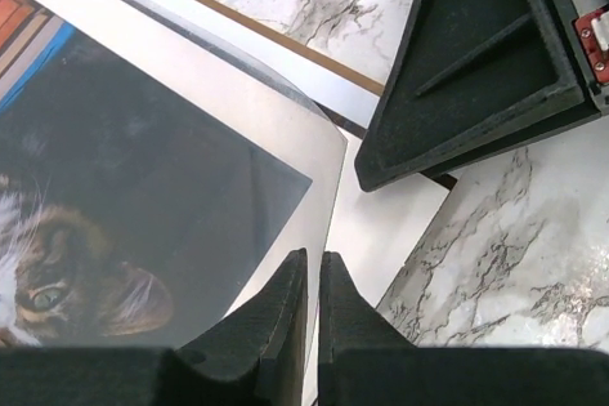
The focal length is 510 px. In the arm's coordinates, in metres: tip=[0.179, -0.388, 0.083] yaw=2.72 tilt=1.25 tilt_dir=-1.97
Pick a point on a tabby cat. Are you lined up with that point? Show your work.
Tabby cat: pixel (28, 273)
Where the gripper would land if lowered vertically: (335, 302)
Offset right in the picture ≈ -0.139 m
Offset up in the picture ≈ 0.016 m
Picture right, in the arm's axes = (cos(yaw), sin(yaw)) = (cos(2.72), sin(2.72)) = (-0.912, 0.409)
Picture up, in the arm's axes = (-sin(yaw), cos(yaw)) = (-0.409, -0.912)
Move = offset right · picture right + offset up · picture up = -0.139 · (-0.912, 0.409) + 0.016 · (-0.409, -0.912) = (0.120, -0.071) m
New position = tip + move = (0.179, -0.388) + (0.120, -0.071) = (0.299, -0.459) m
Distance to move = √(0.120² + (-0.071)²) = 0.139 m
Lined up (within 0.02 m)? 0.139 ≥ 0.02, so no
